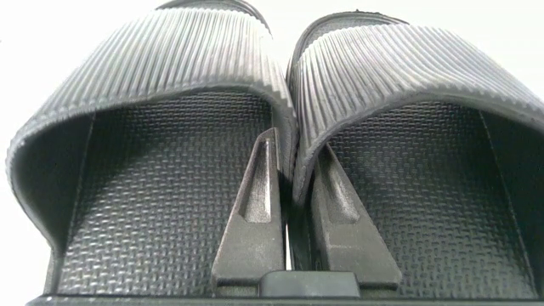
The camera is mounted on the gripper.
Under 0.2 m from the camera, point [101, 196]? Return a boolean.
True
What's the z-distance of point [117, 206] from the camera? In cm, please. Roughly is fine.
Depth: 13 cm.
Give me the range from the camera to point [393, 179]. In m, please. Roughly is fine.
About 0.14 m.
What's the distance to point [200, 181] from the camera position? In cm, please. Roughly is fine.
Looks like 14 cm.
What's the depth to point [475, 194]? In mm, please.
I'd estimate 138 mm.
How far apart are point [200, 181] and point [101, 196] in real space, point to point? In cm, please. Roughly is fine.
5 cm or so.
